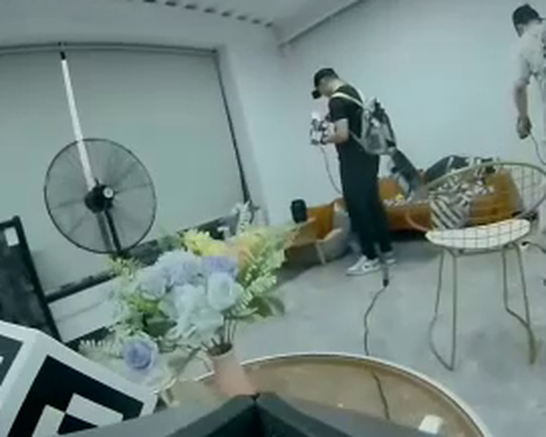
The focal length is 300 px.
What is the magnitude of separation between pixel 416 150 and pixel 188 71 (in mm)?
2572

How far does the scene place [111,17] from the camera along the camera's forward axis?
7.404 ft

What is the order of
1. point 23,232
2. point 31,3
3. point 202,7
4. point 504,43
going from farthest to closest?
point 202,7 > point 504,43 > point 31,3 > point 23,232

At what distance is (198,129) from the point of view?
314.1 centimetres

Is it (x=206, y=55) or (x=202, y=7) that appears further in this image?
(x=206, y=55)

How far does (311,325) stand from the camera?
5.444ft

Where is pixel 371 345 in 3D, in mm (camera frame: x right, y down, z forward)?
(463, 580, 1311)

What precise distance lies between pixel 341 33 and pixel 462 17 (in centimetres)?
134.0

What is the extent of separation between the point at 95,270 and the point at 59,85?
5.337 feet

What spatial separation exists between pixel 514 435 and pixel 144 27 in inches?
140.47

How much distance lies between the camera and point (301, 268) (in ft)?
9.100

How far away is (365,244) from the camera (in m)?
2.341

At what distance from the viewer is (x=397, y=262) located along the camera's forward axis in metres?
2.311

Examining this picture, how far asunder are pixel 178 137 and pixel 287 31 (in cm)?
203.0

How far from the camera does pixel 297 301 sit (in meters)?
2.037

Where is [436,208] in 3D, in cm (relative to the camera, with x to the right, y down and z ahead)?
(140.2, -10.3, 247.9)

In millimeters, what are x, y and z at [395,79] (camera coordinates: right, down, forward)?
(1317, -1499, 3060)

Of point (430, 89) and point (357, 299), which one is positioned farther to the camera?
point (430, 89)

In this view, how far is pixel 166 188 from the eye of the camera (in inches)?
111.79

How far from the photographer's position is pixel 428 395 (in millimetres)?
411

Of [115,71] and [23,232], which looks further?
[115,71]

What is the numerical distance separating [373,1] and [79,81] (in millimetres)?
3087

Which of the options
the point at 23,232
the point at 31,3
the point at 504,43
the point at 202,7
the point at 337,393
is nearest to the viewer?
the point at 337,393
